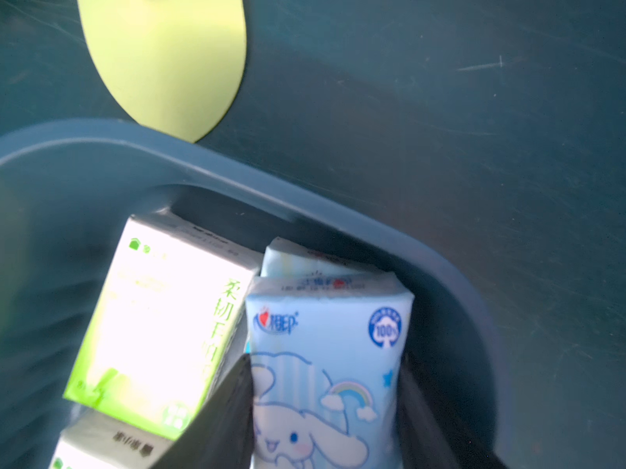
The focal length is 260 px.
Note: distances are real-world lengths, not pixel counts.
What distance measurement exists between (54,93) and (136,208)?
70mm

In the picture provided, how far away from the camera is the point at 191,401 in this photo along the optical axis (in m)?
0.105

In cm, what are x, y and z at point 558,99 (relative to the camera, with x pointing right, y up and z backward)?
(12.8, 6.5, -13.1)

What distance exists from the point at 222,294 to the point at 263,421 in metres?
0.043

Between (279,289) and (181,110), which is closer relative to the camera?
(279,289)

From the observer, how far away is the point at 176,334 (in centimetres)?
10.3

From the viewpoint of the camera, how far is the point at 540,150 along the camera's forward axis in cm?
13.2

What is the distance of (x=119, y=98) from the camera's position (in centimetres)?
11.8

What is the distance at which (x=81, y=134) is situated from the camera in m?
0.067

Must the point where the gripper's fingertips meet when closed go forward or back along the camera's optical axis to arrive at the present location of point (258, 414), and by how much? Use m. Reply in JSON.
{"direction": "back", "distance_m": 0.020}

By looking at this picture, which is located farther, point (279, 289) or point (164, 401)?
point (164, 401)

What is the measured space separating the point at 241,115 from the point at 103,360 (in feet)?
0.363

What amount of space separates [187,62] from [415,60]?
0.360 ft

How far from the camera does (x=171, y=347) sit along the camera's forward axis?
10.4 centimetres

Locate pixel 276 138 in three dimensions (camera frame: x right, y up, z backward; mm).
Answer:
(-18, 44, -127)

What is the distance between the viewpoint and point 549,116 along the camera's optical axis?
0.131 metres

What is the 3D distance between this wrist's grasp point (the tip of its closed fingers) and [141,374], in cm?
6.8

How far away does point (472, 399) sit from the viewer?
8.3 centimetres

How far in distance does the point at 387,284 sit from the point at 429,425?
34 mm

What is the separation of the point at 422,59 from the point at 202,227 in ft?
0.438

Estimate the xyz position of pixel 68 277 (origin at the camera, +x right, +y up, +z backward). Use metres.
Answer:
(-0.091, -0.015, -0.101)

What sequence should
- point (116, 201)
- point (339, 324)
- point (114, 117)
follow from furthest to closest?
point (114, 117) > point (116, 201) > point (339, 324)

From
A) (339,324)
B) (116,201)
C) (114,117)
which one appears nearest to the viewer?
(339,324)

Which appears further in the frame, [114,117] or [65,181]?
[114,117]

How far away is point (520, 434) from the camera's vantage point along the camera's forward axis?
14.5 centimetres

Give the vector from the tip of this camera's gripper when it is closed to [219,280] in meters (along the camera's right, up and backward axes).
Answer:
(-0.038, 0.030, -0.005)

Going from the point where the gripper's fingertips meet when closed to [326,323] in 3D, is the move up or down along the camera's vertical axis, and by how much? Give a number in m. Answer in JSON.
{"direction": "up", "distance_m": 0.023}
